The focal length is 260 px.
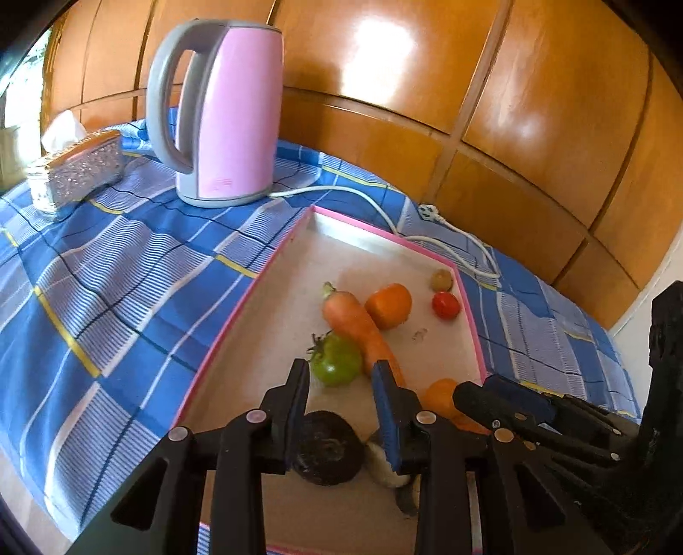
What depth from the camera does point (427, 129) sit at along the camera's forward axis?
36.9 cm

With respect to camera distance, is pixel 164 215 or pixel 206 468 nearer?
pixel 206 468

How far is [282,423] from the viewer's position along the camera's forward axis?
0.240 feet

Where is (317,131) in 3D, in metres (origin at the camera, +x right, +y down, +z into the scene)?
(-0.038, -0.302, 0.408)

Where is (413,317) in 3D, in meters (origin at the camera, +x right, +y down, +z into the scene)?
(0.071, 0.020, 0.245)

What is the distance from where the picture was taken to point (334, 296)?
196 mm

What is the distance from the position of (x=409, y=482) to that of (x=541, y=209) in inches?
21.10

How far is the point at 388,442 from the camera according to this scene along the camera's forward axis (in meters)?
0.073

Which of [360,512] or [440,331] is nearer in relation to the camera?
[360,512]

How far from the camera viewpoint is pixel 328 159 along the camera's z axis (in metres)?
0.417

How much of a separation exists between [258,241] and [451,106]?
1.272 ft

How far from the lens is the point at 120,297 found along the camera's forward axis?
16.2 cm

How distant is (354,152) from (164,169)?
0.343 m

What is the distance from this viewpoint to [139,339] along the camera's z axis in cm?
14.5

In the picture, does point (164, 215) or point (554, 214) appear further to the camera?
point (554, 214)

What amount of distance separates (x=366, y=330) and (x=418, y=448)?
0.387ft

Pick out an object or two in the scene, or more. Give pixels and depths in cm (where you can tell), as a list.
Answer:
- small brownish fruit [441, 280]: 28.2 cm
- carrot [354, 325]: 18.3 cm
- dark round root [327, 448]: 11.7 cm
- red tomato [445, 304]: 24.9 cm
- blue checked cloth [107, 278]
- pink-rimmed tray [273, 273]: 21.4 cm

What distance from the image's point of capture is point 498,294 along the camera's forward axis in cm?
33.2
